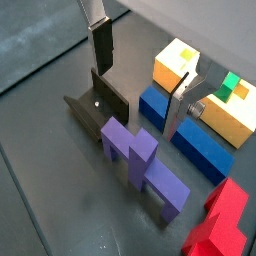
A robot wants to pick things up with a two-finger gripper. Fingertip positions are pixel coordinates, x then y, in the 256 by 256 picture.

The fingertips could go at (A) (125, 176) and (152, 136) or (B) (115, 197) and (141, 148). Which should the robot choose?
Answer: A

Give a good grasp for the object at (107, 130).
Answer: [[124, 177], [153, 136]]

